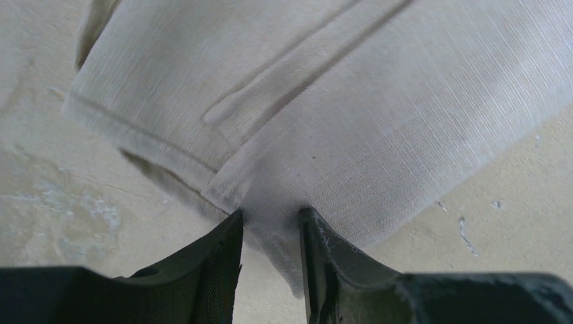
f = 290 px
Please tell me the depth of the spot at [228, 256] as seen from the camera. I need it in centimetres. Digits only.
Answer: 10.0
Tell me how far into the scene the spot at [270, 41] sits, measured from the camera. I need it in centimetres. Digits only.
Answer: 12.1
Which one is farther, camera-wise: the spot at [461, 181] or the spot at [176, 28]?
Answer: spot at [461, 181]
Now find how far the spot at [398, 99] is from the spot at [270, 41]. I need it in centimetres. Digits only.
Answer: 6.2
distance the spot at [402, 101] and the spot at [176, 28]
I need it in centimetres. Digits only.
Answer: 10.1
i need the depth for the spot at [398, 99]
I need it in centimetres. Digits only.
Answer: 13.0
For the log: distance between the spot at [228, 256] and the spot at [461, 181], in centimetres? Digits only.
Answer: 12.2
